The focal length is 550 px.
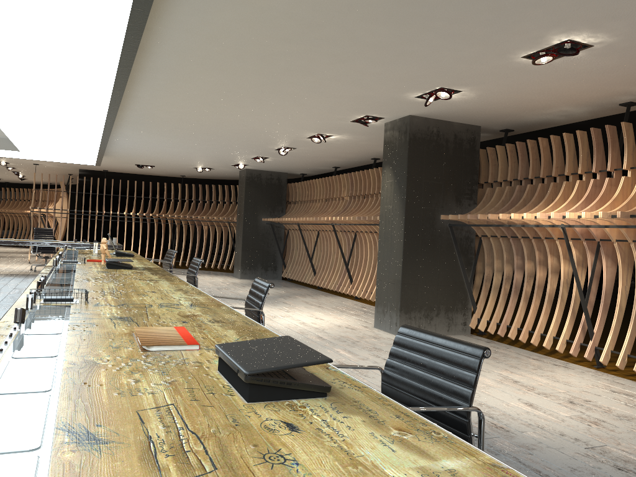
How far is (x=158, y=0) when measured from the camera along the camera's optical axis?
3.83m

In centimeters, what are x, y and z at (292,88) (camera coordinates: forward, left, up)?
(596, 27, 152)

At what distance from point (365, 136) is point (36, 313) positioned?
21.3ft

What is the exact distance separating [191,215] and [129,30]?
40.2 ft

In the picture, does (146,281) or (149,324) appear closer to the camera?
(149,324)

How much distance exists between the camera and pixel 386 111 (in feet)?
22.3

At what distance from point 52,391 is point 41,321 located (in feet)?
3.72

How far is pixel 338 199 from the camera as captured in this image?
12.0 metres

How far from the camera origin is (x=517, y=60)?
184 inches

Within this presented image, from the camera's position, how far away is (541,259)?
6562 mm

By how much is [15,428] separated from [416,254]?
6081 mm

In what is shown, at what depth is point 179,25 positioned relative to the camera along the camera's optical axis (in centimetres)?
428

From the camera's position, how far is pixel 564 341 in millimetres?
5981

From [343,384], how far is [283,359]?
0.82 feet

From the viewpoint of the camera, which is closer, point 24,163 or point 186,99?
point 186,99

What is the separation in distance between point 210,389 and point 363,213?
8694 mm

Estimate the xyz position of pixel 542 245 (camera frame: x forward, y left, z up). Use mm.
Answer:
(6566, -2677, -198)

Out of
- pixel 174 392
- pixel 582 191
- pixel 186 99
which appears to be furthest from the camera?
pixel 186 99

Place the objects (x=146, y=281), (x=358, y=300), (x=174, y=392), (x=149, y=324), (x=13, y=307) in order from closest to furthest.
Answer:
(x=174, y=392) < (x=149, y=324) < (x=13, y=307) < (x=146, y=281) < (x=358, y=300)

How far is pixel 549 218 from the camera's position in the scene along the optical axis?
5608 millimetres

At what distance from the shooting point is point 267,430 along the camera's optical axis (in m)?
1.28

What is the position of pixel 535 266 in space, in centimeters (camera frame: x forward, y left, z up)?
(676, -267, -46)

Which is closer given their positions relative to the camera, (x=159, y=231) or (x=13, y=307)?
(x=13, y=307)
